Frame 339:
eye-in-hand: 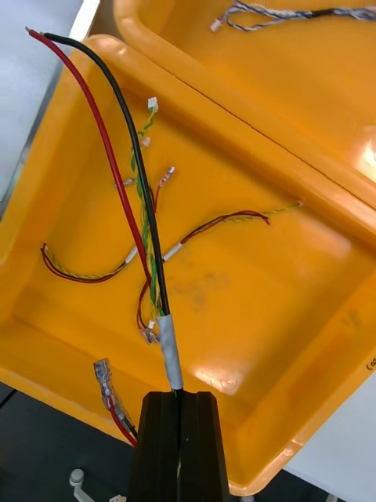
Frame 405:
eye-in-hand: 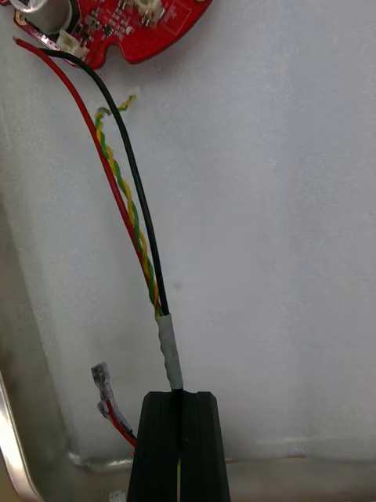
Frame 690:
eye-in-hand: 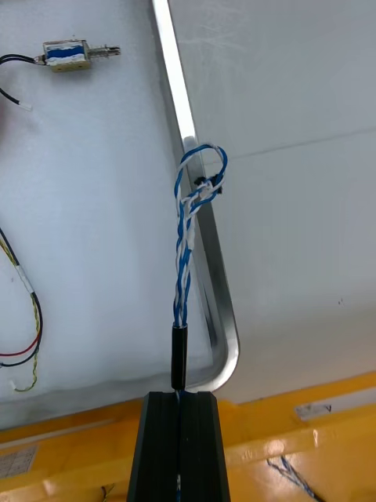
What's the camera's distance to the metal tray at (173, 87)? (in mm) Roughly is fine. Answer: 219 mm
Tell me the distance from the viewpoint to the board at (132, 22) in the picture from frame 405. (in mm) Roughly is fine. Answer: 112 mm
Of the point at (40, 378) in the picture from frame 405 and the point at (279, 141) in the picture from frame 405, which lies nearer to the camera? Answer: the point at (279, 141) in the picture from frame 405
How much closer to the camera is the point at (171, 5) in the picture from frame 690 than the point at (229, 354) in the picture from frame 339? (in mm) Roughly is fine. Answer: 114 mm
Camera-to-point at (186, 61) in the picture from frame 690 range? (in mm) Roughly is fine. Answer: 239 mm
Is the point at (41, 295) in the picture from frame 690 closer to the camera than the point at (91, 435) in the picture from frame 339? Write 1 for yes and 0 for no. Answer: 1
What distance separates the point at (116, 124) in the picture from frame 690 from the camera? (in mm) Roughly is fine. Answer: 239 mm
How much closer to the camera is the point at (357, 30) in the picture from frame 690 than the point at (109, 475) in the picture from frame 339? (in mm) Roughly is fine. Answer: 1147 mm
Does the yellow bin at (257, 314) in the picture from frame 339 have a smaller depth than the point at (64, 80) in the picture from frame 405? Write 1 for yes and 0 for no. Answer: 0
